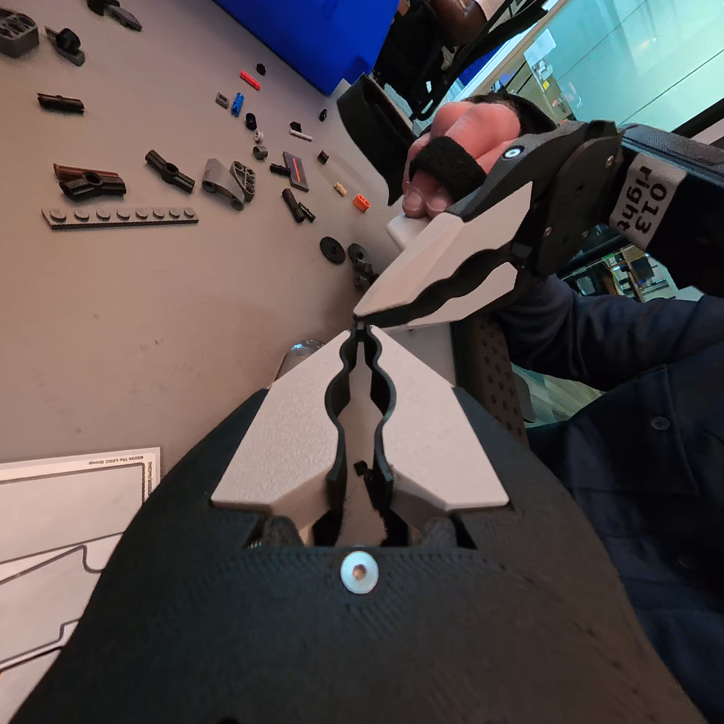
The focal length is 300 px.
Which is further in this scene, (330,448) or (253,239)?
(253,239)

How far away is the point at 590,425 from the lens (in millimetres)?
388

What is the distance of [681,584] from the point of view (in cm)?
27.1

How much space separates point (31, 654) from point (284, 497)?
101mm

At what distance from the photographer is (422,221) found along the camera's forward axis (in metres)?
0.169

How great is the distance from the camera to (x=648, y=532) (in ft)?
0.985

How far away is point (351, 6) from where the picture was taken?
0.259m

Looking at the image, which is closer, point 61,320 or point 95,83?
point 61,320

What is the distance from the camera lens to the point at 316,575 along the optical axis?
0.160ft

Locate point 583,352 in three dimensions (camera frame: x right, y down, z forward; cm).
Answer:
(31.4, -1.3, 43.0)

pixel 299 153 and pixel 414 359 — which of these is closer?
pixel 414 359

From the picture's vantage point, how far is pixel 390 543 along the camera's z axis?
0.187 meters

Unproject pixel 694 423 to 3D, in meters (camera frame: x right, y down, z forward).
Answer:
(0.328, 0.061, 0.300)

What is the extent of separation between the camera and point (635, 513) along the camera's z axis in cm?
31.2

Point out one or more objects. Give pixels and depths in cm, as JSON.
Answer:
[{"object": "table", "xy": [164, 352], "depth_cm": 14.2}, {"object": "studded grey plate", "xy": [119, 216], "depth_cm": 14.6}]

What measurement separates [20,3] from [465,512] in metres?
0.302

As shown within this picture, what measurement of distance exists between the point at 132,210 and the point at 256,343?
0.088 metres

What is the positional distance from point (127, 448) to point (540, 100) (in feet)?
16.361
